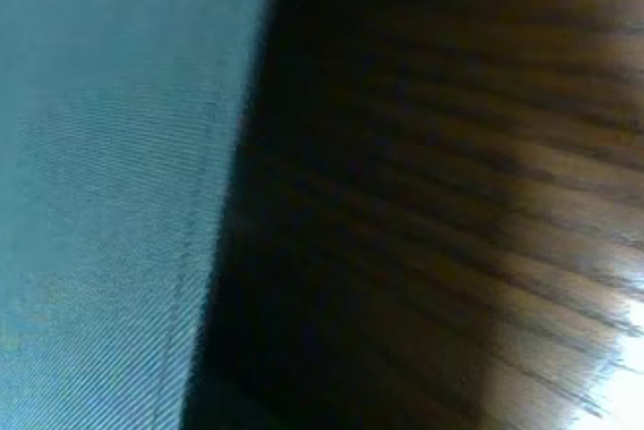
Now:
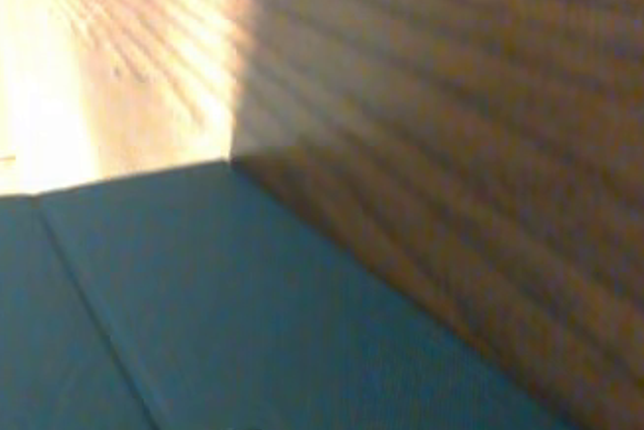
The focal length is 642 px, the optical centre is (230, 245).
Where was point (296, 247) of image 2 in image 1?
hidden
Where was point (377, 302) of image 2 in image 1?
out of view
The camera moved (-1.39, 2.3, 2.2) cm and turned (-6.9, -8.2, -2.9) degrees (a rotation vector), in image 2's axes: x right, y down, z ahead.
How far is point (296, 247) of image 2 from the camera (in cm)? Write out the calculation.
Same point in image 1: hidden, so can't triangulate
Depth by eye: about 21.3 cm
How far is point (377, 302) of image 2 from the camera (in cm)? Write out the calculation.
Same point in image 1: out of view, so can't triangulate
Depth by eye: about 18.4 cm
